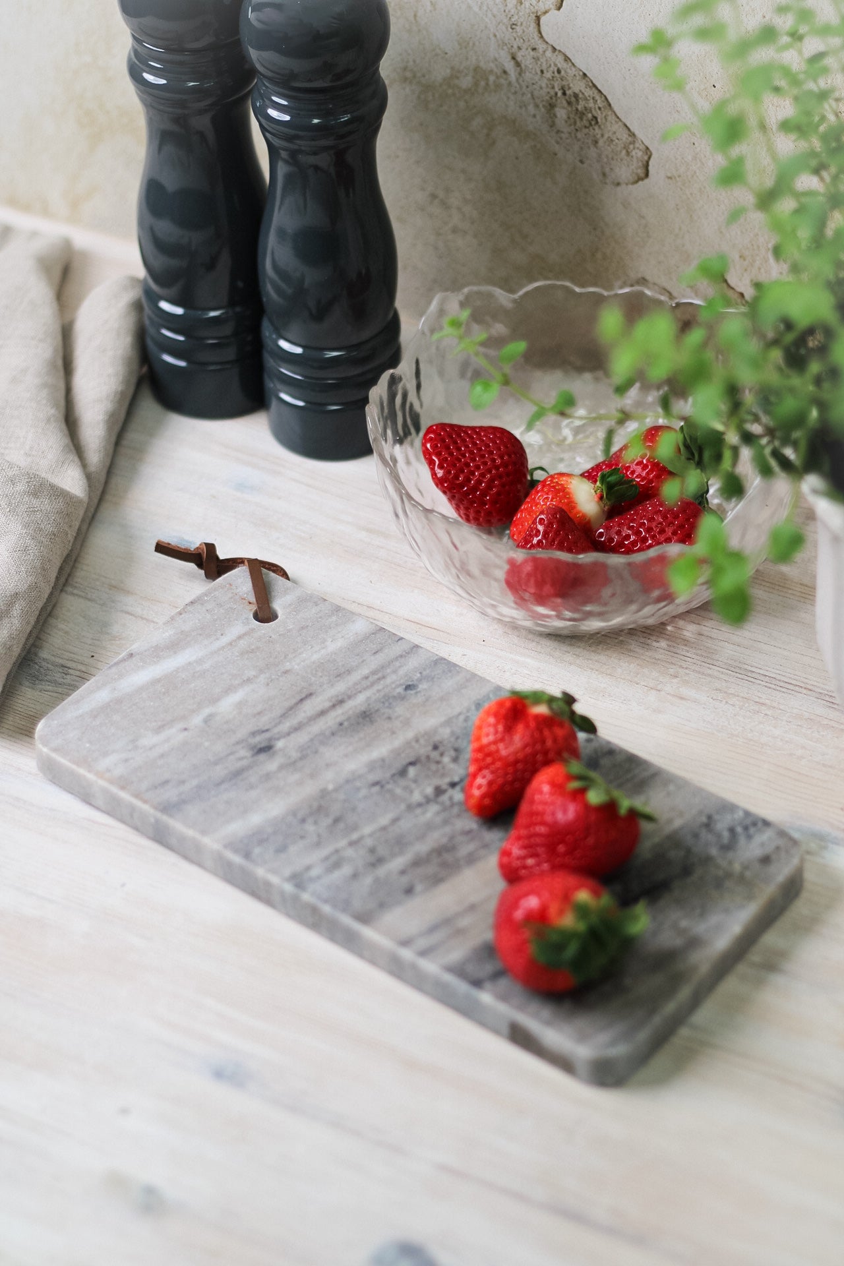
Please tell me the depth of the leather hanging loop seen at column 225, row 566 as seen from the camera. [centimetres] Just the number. 77.1
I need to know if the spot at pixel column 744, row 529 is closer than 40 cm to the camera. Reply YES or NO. NO
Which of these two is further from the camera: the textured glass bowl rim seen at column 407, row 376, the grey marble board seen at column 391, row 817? textured glass bowl rim
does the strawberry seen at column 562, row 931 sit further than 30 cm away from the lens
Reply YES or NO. YES
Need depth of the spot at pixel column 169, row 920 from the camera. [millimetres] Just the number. 655
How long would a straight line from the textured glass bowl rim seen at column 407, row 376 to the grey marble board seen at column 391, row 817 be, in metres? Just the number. 0.219
